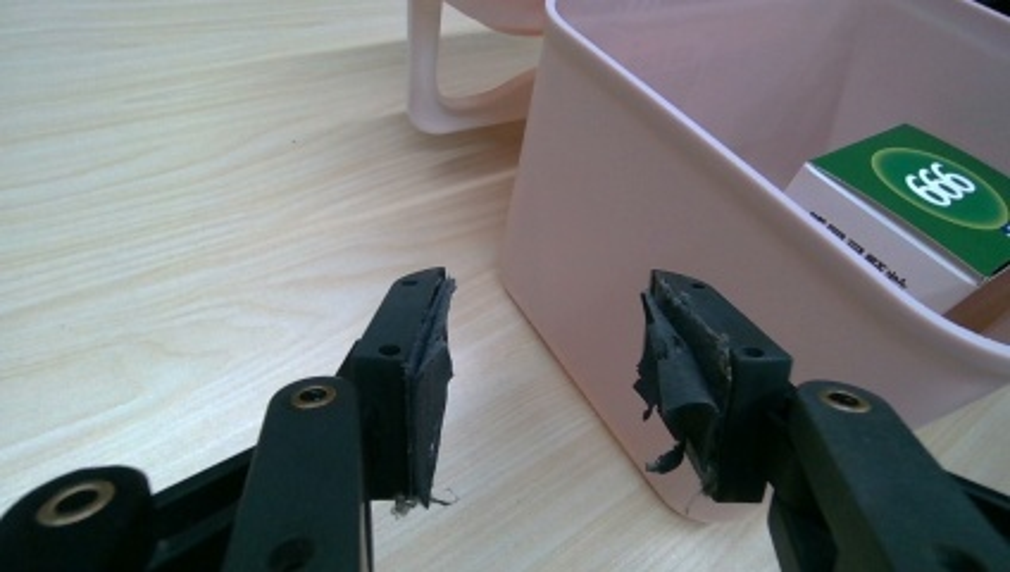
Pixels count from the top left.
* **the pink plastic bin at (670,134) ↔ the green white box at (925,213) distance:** 14.2 cm
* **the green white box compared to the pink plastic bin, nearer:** the pink plastic bin
